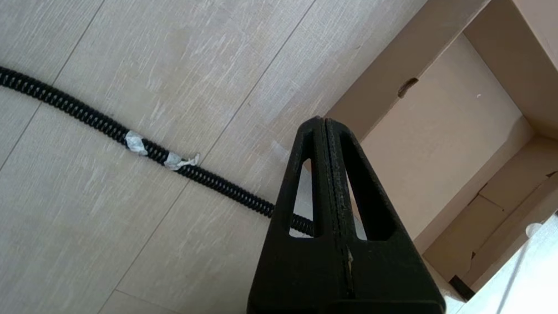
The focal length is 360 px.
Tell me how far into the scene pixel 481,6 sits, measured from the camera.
I'd say 33.6cm.
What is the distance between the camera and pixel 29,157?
Its depth is about 34.2cm.
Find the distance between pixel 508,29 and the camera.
Depth: 38.5cm.
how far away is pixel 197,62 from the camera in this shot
Approximately 35.4cm.
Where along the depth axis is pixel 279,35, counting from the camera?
Around 36.7cm.
